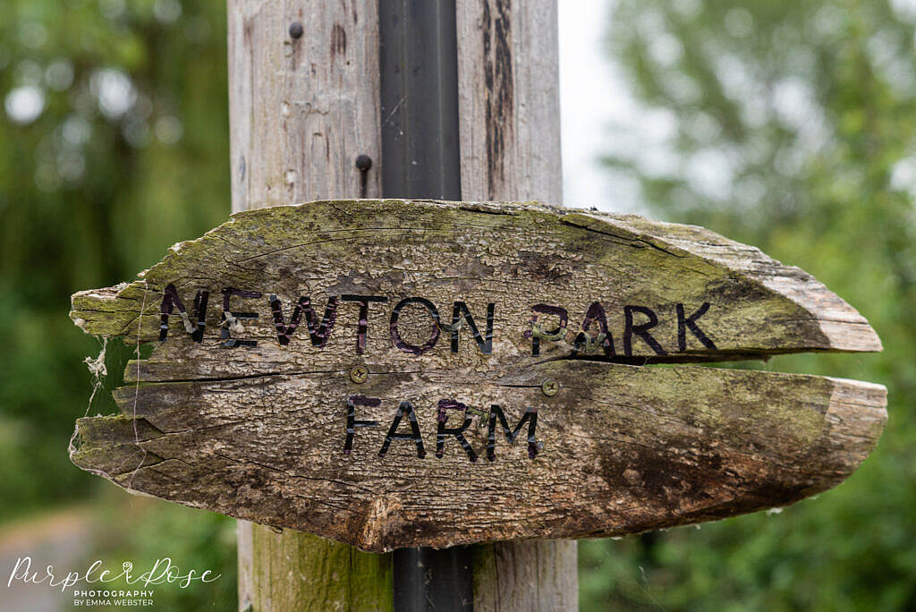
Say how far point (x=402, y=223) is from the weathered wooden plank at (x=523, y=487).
about 15.5 centimeters
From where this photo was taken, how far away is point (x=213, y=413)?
about 46.4 centimeters
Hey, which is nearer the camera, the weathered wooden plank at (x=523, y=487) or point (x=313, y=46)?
the weathered wooden plank at (x=523, y=487)
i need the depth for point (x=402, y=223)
about 48.4 centimeters
